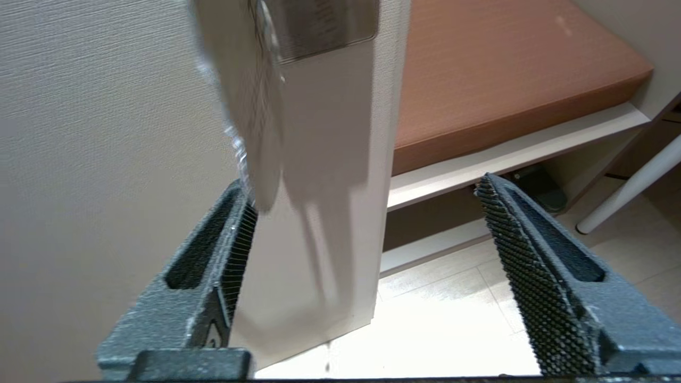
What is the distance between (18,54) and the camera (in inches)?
6.32

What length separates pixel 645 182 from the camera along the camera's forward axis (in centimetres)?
80.3

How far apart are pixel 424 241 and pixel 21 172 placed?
89.6cm

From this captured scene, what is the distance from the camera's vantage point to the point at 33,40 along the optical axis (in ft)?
0.52

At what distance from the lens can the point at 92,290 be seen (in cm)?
33.1

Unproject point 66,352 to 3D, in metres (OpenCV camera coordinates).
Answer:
(-0.330, 0.188, 0.413)

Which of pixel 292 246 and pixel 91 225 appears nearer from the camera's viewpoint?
pixel 91 225

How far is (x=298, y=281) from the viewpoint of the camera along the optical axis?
0.51 metres

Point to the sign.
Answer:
[256,106]

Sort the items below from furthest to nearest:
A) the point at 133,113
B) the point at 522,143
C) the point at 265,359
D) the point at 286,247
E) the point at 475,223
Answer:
the point at 475,223
the point at 265,359
the point at 522,143
the point at 286,247
the point at 133,113

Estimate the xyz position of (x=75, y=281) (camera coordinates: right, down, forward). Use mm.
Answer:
(-240, 77, 311)

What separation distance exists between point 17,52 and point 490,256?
41.98 inches

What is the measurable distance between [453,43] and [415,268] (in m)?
0.60

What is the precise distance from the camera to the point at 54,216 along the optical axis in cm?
24.3

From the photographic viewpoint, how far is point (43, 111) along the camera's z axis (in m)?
0.18

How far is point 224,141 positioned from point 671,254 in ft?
4.30

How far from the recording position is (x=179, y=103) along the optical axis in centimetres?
21.1

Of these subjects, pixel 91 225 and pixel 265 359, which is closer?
pixel 91 225
